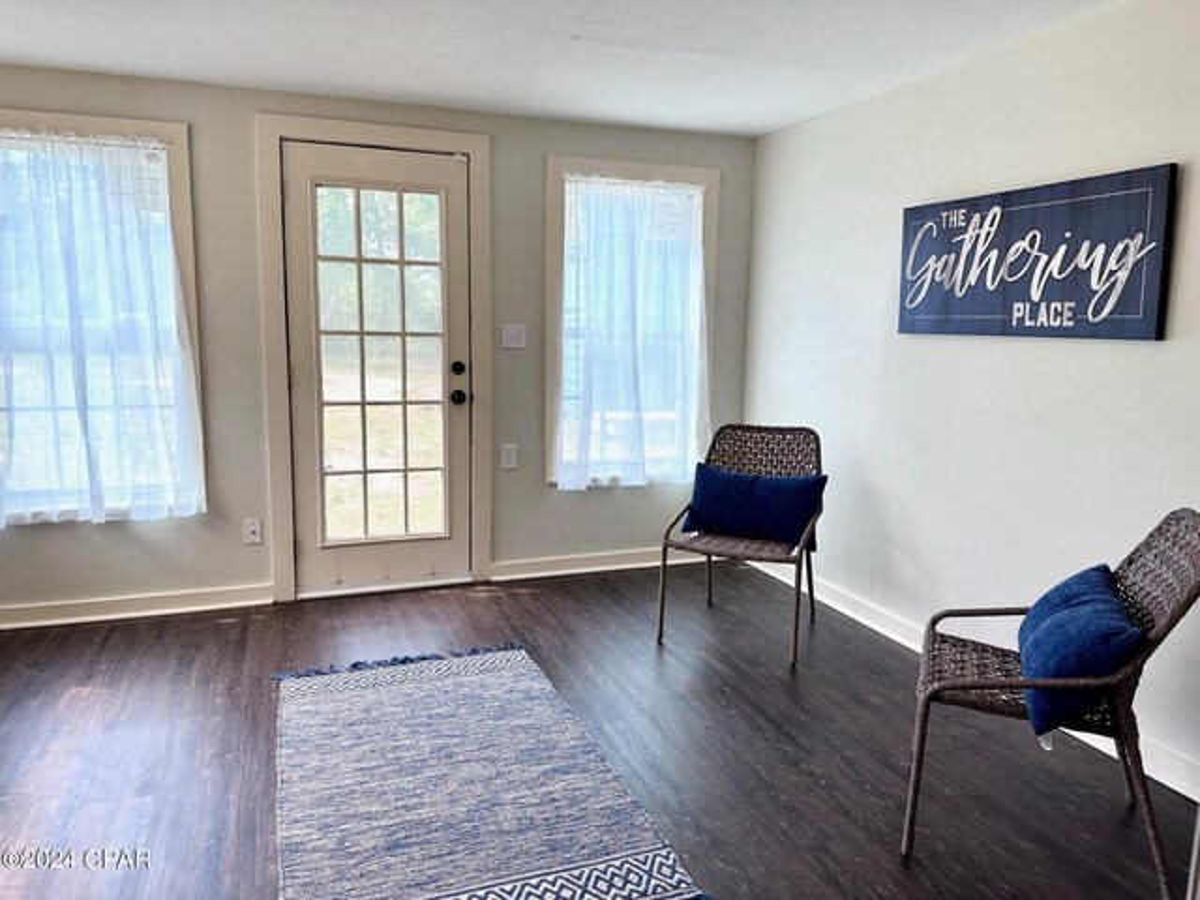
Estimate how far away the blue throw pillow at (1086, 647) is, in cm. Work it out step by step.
Edge pixels: (1024, 695), (1144, 632)
Actual size: about 30.7 cm
Apparent size = sqrt((1144 - 1024)^2 + (695 - 632)^2) = 136 px
Focal length: about 830 px
Depth = focal length * actual size / apparent size = 830 * 30.7 / 136 = 187.4 cm
